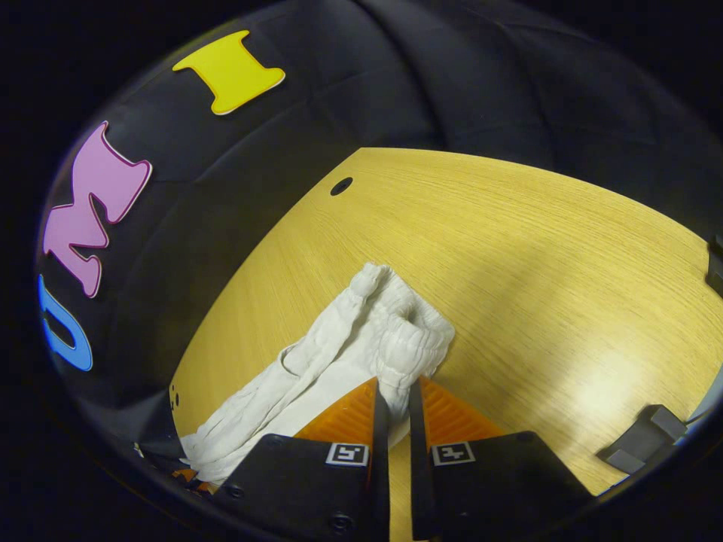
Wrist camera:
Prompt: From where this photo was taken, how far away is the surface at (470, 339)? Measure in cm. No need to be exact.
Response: Roughly 15 cm from the viewpoint.

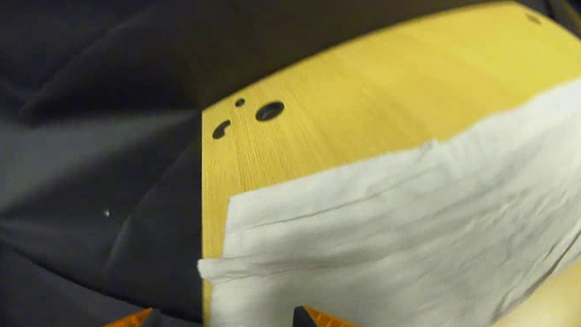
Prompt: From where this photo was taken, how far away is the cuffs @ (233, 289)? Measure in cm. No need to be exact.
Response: Roughly 25 cm from the viewpoint.

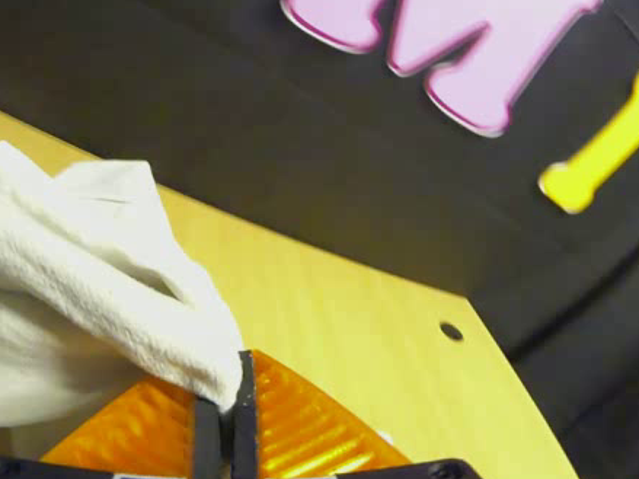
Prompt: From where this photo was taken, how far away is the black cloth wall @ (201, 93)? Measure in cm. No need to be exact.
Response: Roughly 52 cm from the viewpoint.

